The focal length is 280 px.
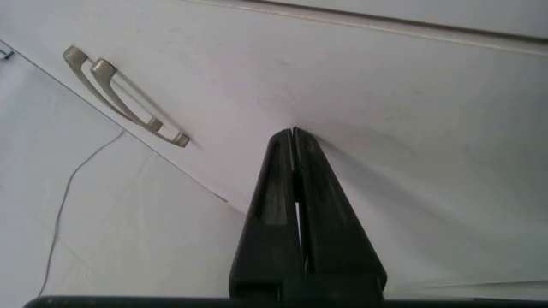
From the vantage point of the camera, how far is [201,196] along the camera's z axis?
881mm

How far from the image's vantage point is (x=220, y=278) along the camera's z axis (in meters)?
0.755
